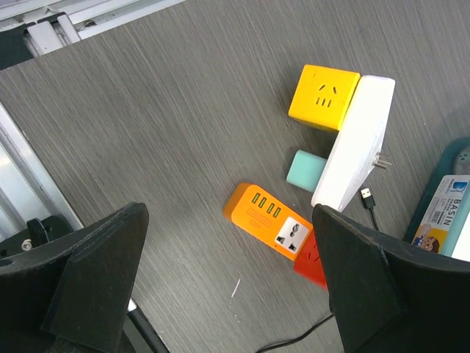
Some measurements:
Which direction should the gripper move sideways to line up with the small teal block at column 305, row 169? right
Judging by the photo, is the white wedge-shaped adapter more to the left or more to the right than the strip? right
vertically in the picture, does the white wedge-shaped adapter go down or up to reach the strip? down
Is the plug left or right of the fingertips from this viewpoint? right
